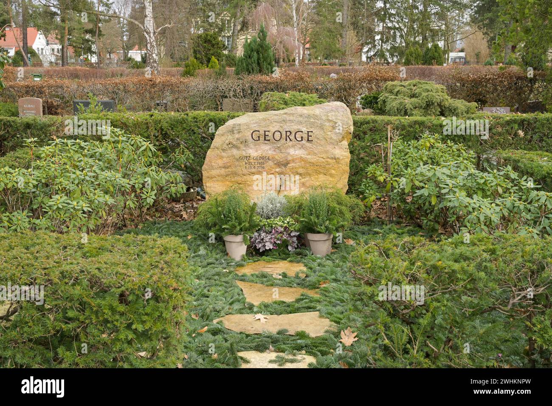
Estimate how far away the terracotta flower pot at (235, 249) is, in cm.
626.6
